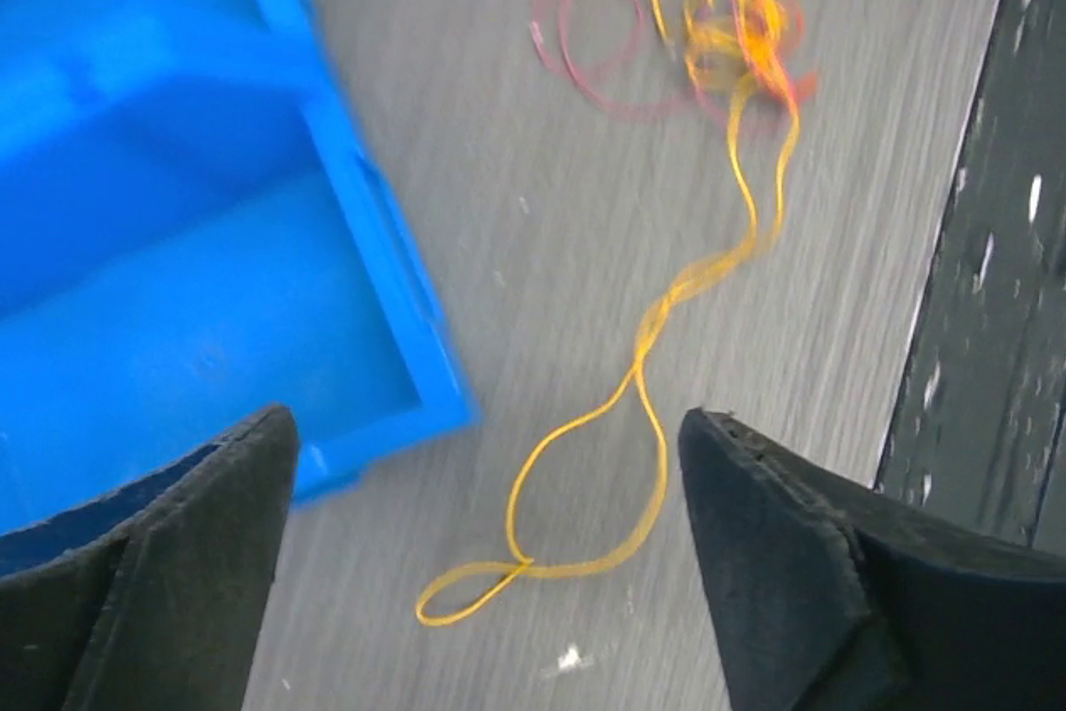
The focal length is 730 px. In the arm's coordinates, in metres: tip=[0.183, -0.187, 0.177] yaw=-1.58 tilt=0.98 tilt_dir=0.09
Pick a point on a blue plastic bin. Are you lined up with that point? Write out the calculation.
Blue plastic bin: at (110, 263)
Where the gripper would land, going straight down: (560, 414)
Offset right in the image ≈ -0.212 m
Offset up in the image ≈ 0.070 m
Image right, in the arm's axes = (cos(yaw), sin(yaw)) = (cos(-1.58), sin(-1.58)) = (-0.009, -1.000)
Image up, in the arm's axes = (-sin(yaw), cos(yaw)) = (1.000, -0.009)
Move = offset right × image right + offset up × image up = -0.212 × (-0.009, -1.000) + 0.070 × (1.000, -0.009) = (0.072, 0.211) m
Goal = tip + move = (0.183, -0.187) + (0.072, 0.211) = (0.255, 0.024) m
Distance to move = √(0.072² + 0.211²) = 0.223 m
Lined up (within 0.02 m)? 0.223 ≥ 0.02, so no
